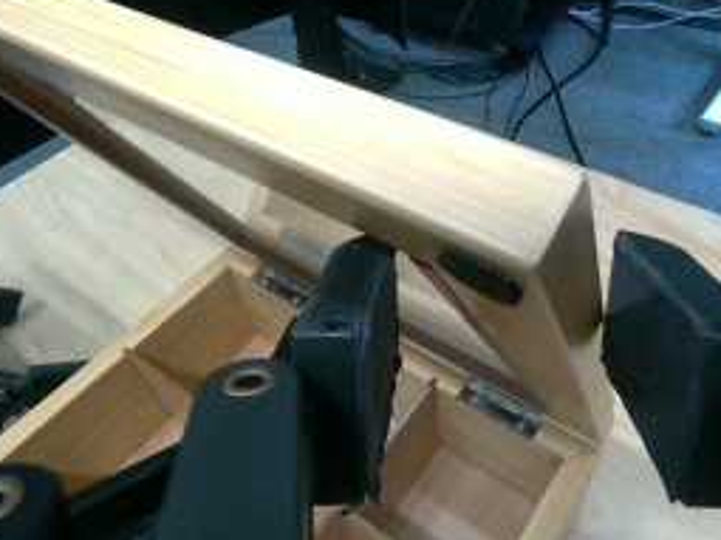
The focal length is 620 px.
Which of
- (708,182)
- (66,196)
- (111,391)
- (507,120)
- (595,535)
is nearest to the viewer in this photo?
(595,535)

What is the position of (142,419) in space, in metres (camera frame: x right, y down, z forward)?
(-0.115, 0.080, 0.348)

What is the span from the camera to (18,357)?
42.7 cm

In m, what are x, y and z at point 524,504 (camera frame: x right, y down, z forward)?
(0.084, 0.120, 0.307)

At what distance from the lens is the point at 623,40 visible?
67.45 inches

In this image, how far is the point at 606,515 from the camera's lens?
30.2 cm

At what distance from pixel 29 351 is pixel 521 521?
0.33 m

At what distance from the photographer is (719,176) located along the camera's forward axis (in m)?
1.29

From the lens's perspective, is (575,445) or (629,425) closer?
(575,445)

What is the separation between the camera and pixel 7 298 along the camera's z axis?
1.427 feet

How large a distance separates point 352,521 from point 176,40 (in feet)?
0.68

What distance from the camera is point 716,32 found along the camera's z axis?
1.69 meters

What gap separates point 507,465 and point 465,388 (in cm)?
4.8

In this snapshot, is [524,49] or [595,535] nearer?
[595,535]

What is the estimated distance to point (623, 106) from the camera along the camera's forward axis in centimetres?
150.5

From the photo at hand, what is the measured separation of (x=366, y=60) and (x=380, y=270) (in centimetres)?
164.5

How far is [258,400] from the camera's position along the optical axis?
69 mm
